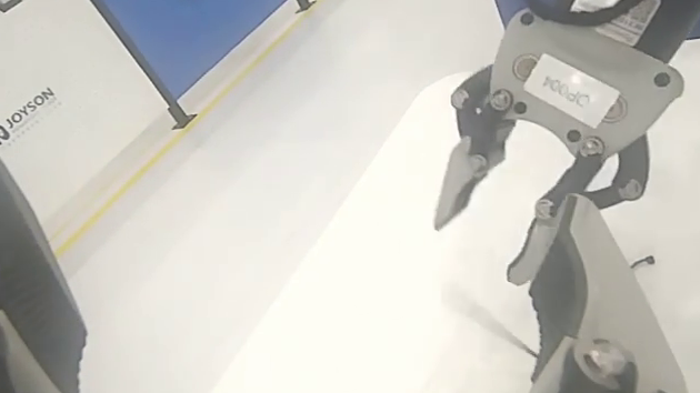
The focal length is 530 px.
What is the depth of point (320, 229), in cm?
175.6
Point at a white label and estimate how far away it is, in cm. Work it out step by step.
Position in the image: (556, 83)
Endpoints: (534, 70), (608, 111)
Apparent span = √((608 − 534)² + (111 − 70)²) = 85 px
Actual span ≈ 3.5 cm
Depth = focal length × actual span / apparent span = 530 × 3.5 / 85 = 21.8 cm
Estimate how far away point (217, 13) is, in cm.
350.1
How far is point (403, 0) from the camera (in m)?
3.062
